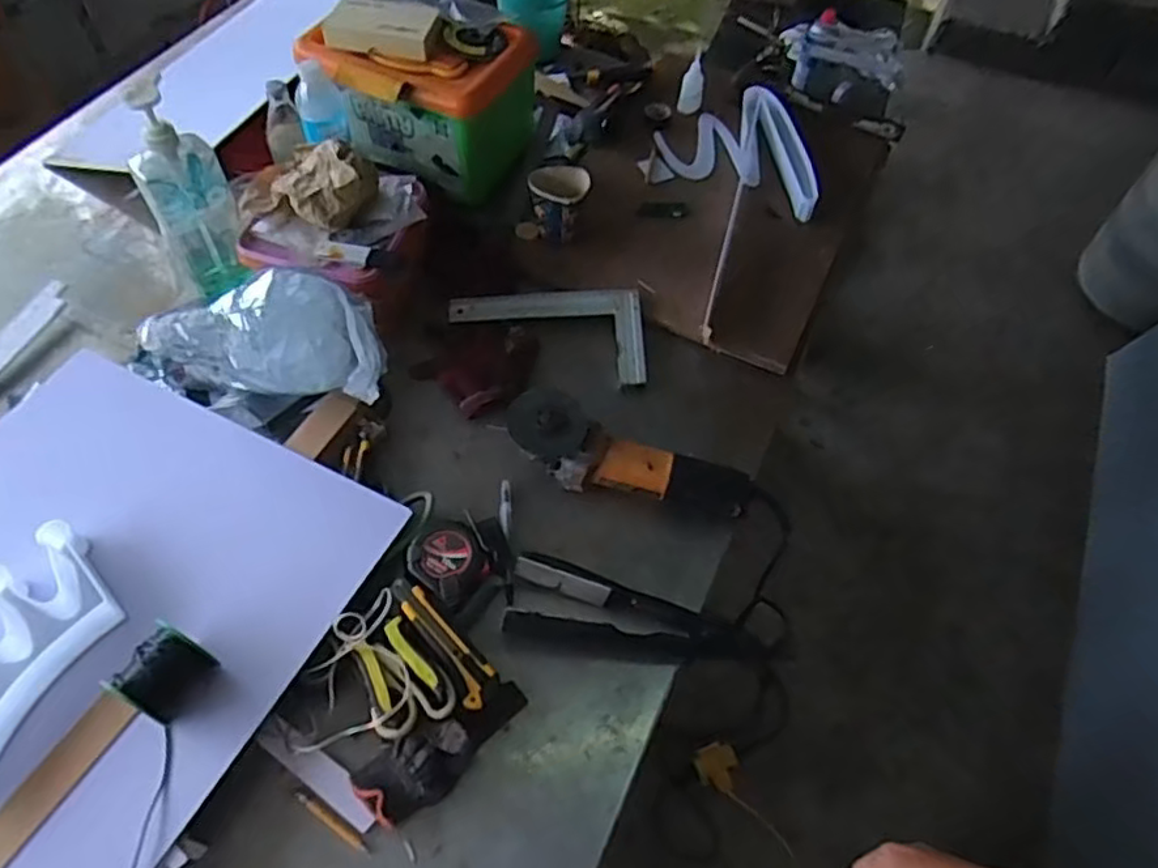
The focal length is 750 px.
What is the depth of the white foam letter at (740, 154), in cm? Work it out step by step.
Opposite edges: (744, 90), (808, 220)
Physical size ≈ 22.6 cm
Size in the image = √((808 − 744)² + (220 − 90)²) = 145 px
Depth = focal length × physical size ÷ size in the image = 750 × 22.6 ÷ 145 = 116.9 cm
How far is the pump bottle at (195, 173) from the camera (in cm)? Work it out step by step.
Opposite edges: (136, 80), (228, 290)
Physical size ≈ 28.0 cm
Size in the image = √((228 − 136)² + (290 − 80)²) = 229 px
Depth = focal length × physical size ÷ size in the image = 750 × 28.0 ÷ 229 = 91.7 cm
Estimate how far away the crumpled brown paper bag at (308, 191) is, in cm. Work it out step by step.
Opposite edges: (240, 191), (378, 190)
Physical size ≈ 16.9 cm
Size in the image = √((378 − 240)² + (191 − 190)²) = 138 px
Depth = focal length × physical size ÷ size in the image = 750 × 16.9 ÷ 138 = 91.8 cm
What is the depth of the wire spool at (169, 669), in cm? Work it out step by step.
Opposite edges: (193, 640), (138, 710)
Physical size ≈ 8.0 cm
Size in the image = √((193 − 138)² + (710 − 640)²) = 89 px
Depth = focal length × physical size ÷ size in the image = 750 × 8.0 ÷ 89 = 67.4 cm
